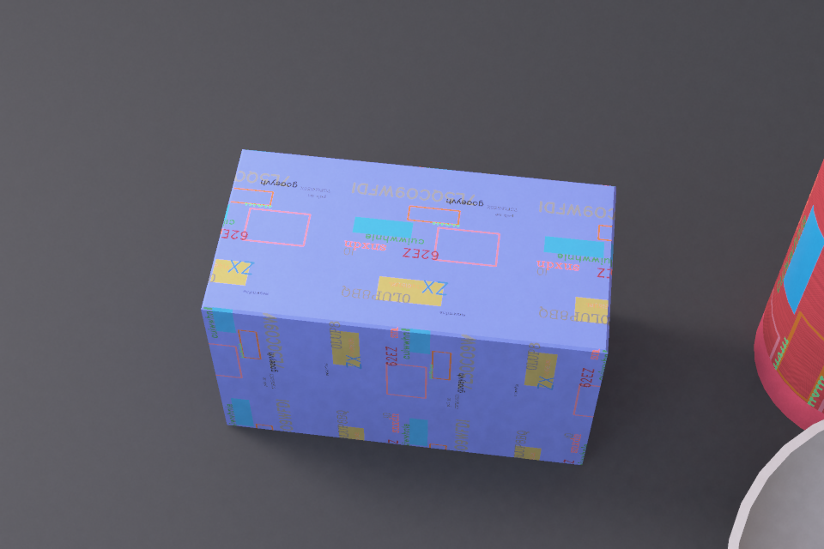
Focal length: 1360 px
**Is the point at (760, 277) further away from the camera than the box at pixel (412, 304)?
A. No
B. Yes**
B

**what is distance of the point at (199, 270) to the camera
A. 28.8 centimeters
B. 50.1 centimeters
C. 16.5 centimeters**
B

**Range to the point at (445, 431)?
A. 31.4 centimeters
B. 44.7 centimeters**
B

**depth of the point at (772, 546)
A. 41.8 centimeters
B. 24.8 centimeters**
A

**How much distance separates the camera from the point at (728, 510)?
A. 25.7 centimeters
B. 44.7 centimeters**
B

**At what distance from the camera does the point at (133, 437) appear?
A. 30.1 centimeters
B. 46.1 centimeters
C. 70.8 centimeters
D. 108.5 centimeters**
B

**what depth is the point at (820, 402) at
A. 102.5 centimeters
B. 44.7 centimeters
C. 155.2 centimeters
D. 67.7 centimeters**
B

